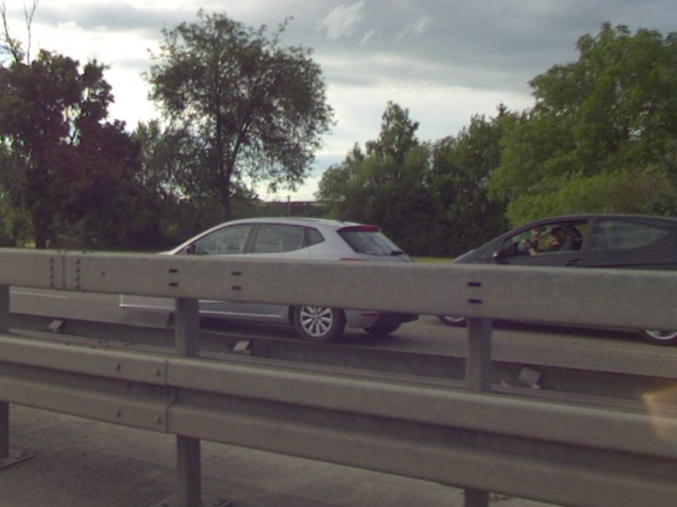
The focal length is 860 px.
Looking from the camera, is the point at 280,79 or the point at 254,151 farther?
the point at 254,151

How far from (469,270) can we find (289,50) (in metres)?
20.2

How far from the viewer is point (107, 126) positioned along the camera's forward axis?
81.2ft

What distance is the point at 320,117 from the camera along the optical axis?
21208 mm

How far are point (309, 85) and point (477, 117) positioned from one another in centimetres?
6430

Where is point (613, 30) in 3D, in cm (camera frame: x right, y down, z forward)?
(1450, -1181, 4988)

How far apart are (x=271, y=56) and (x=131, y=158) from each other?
6.74 m

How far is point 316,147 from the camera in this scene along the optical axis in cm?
2291

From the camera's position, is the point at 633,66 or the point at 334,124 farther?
the point at 633,66

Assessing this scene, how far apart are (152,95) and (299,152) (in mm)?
4285

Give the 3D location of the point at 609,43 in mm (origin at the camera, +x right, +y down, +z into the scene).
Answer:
(15120, -11796, 52879)

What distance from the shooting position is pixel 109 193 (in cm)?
2564

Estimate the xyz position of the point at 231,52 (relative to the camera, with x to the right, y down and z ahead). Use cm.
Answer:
(-278, -508, 2210)

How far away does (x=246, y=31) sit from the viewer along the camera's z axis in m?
22.2

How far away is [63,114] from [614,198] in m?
20.4

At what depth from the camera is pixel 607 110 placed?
4930 cm

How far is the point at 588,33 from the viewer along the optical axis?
5223 cm

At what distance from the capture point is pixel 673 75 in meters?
46.6

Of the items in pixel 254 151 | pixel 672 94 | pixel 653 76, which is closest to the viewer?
pixel 254 151

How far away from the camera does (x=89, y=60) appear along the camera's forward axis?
25.7 meters

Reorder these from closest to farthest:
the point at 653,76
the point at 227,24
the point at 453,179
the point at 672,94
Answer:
the point at 227,24
the point at 653,76
the point at 672,94
the point at 453,179

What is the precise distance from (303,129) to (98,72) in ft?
22.3

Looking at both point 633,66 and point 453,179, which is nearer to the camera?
point 633,66
